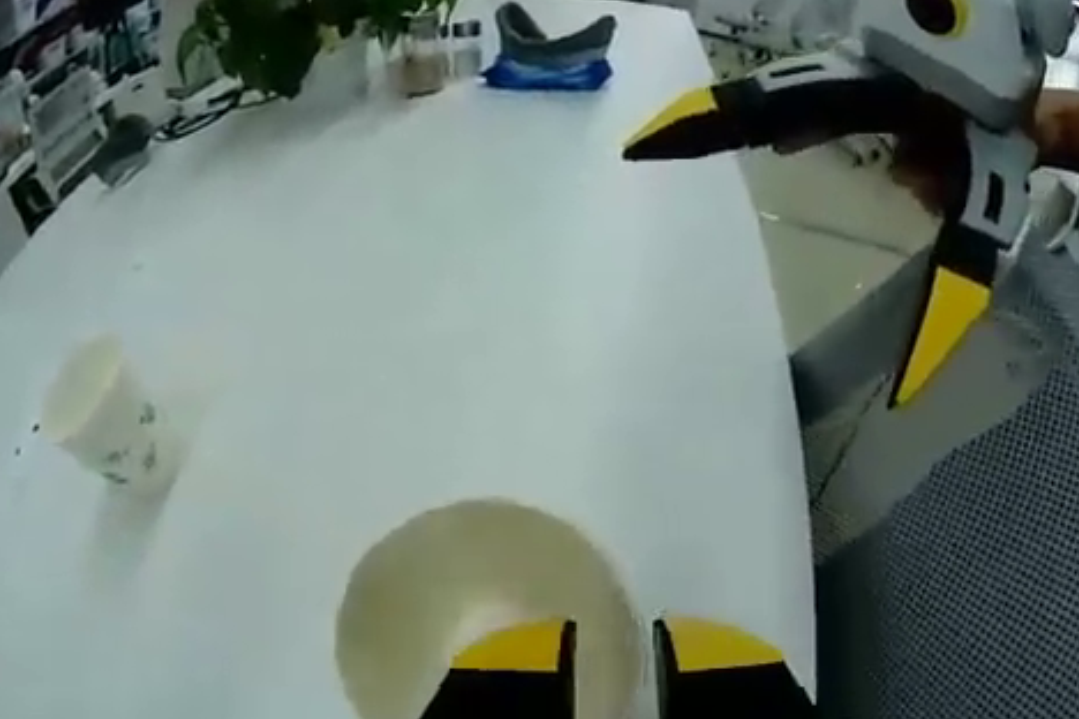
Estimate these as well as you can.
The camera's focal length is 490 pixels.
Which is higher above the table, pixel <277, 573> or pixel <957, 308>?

pixel <957, 308>

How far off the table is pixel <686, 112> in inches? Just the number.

5.9

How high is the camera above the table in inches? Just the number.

8.8

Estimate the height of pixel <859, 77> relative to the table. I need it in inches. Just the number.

7.4

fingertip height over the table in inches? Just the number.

3.7

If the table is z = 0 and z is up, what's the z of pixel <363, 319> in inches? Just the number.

0.0

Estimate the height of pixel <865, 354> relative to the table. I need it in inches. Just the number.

1.5

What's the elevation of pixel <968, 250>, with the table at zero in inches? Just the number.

6.5

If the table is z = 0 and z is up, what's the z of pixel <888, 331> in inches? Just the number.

2.3

